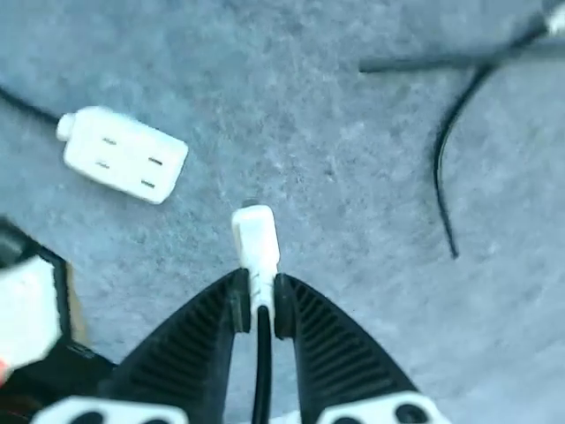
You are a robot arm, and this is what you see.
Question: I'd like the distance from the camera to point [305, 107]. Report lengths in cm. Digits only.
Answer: 19

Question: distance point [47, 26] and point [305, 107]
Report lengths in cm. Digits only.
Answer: 12

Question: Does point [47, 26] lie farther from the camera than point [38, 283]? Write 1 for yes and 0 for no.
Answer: 0

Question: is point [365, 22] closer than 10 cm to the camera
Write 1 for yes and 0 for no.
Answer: 0

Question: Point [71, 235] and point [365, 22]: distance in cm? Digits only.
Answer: 18

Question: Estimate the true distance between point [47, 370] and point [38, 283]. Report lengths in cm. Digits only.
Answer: 6

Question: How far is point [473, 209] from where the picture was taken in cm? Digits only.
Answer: 21

